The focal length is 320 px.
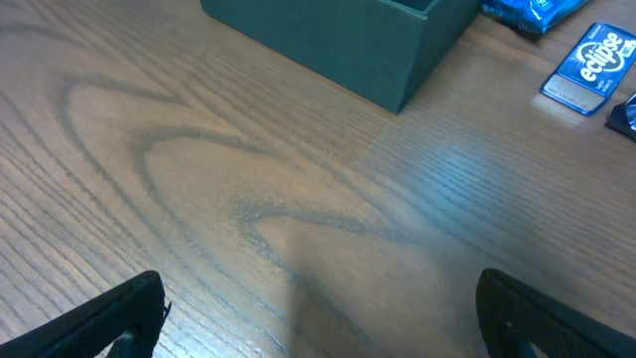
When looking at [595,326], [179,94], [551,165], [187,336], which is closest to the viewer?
[595,326]

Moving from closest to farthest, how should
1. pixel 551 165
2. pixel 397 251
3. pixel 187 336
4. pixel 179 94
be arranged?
1. pixel 187 336
2. pixel 397 251
3. pixel 551 165
4. pixel 179 94

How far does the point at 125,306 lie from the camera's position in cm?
7.7

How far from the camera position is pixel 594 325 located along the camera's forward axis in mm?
61

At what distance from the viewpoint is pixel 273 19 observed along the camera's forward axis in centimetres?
24.8

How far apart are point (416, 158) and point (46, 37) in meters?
0.33

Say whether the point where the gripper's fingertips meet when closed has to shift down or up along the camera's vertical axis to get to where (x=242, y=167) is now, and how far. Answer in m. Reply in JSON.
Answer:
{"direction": "up", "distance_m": 0.041}

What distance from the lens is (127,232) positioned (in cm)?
19.3

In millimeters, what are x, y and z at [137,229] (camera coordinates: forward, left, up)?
(194, 107, -31)

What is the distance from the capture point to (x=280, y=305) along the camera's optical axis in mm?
172

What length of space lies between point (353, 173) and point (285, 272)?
0.250 feet

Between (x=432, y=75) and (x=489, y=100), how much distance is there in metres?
0.05

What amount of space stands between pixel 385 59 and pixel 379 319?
15.6 centimetres

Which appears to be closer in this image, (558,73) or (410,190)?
(410,190)

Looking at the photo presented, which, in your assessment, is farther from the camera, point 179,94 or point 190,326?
point 179,94

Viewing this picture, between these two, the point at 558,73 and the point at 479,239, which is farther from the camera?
the point at 558,73

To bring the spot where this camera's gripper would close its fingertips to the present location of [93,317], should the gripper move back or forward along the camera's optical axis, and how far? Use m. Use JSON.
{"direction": "back", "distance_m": 0.028}

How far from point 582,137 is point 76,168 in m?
0.35

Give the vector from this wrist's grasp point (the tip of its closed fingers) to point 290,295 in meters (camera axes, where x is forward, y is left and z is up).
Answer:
(0.080, 0.013, -0.029)

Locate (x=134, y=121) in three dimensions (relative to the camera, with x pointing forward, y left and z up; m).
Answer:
(0.234, 0.131, 0.041)

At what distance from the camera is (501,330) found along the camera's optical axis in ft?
0.27

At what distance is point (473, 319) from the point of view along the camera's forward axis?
0.552 feet

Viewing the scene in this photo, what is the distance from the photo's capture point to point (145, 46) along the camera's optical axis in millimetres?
273

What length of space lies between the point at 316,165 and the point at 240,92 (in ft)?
0.28

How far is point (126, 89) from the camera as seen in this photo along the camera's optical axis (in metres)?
0.25

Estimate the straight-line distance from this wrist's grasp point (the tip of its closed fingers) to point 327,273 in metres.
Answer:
0.09

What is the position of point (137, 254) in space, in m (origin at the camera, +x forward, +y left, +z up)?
(0.187, 0.103, -0.045)
